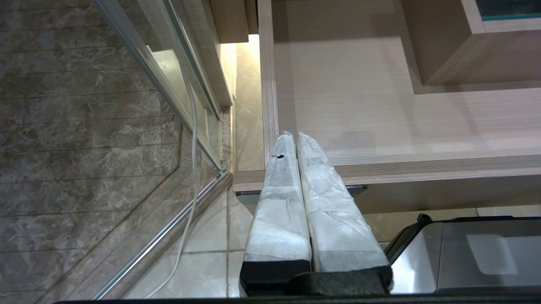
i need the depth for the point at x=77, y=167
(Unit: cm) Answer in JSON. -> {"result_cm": 63.6}
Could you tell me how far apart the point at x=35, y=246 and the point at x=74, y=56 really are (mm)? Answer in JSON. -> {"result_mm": 498}
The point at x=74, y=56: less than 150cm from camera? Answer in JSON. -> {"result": true}
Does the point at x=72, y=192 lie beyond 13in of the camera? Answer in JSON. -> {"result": true}
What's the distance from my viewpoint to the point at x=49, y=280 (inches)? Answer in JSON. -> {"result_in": 22.0}
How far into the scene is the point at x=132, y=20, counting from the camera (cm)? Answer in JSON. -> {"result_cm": 24.5}
